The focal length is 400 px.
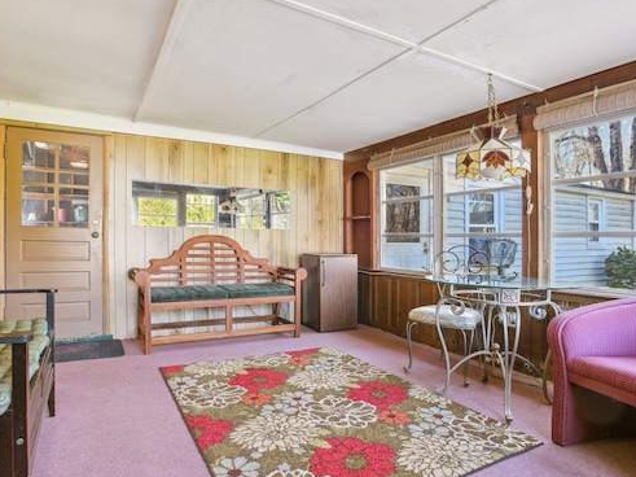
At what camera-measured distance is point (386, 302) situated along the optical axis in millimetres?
4675

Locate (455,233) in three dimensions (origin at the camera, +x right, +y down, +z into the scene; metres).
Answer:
(1.40, -0.05, 4.09)

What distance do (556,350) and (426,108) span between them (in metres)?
2.37

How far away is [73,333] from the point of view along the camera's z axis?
397cm

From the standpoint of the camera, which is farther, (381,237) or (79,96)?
(381,237)

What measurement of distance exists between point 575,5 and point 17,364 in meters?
2.84

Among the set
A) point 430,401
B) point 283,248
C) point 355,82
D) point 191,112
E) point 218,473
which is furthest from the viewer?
point 283,248

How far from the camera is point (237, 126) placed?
426 cm

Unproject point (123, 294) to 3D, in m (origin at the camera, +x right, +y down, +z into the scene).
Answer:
(-2.01, 0.58, 4.17)

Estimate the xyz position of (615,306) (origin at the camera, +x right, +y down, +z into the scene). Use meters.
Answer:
(1.63, 0.37, 2.20)

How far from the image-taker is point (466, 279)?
273 centimetres

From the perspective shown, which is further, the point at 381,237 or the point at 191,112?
the point at 381,237

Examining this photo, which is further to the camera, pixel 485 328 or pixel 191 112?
pixel 191 112

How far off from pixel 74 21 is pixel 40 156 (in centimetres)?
211

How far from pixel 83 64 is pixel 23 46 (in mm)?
342

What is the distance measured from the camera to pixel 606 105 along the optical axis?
8.97 ft

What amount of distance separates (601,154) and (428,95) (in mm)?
1351

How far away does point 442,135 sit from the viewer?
161 inches

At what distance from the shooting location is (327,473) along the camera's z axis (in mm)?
1774

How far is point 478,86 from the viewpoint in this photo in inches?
122

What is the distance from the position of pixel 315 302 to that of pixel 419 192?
1741 mm

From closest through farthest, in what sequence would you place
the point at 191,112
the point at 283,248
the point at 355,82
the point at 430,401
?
1. the point at 430,401
2. the point at 355,82
3. the point at 191,112
4. the point at 283,248

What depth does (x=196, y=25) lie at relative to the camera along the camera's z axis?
2.25m
